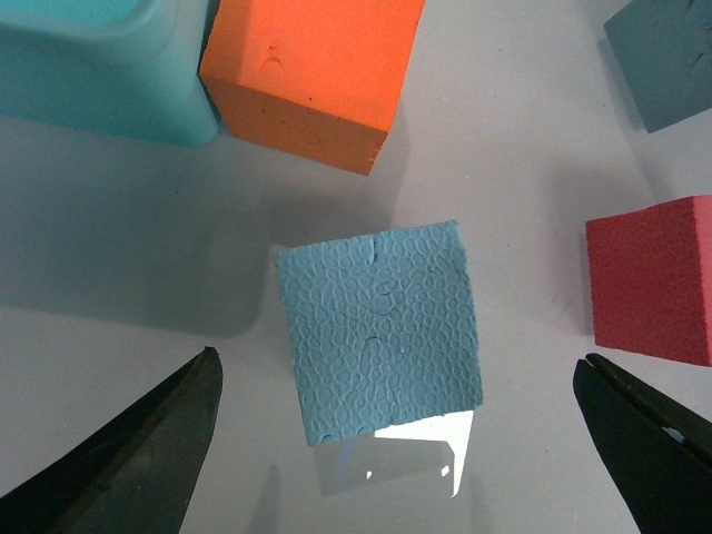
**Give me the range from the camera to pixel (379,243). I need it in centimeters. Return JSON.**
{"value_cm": 13.1}

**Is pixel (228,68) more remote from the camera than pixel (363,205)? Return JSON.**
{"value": false}

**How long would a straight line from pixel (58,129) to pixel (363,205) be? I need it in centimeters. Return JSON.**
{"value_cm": 13.2}

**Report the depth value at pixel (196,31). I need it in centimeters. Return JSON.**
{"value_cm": 12.4}

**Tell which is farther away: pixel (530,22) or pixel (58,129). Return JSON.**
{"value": "pixel (530,22)"}

